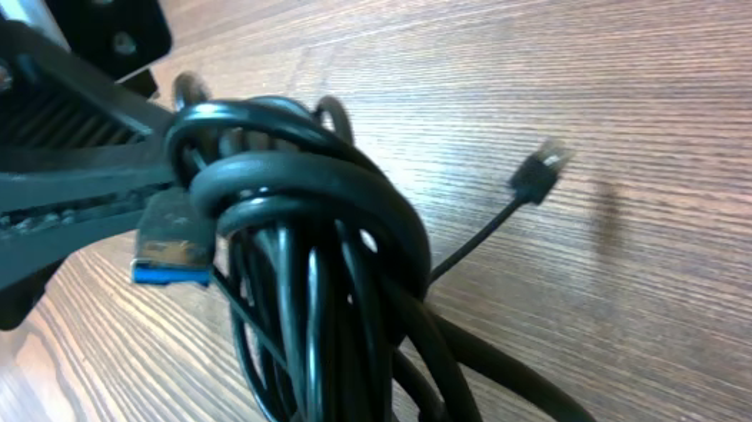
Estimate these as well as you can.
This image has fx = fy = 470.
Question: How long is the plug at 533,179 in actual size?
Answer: 1.2 inches

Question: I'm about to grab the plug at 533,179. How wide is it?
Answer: 0.6 inches

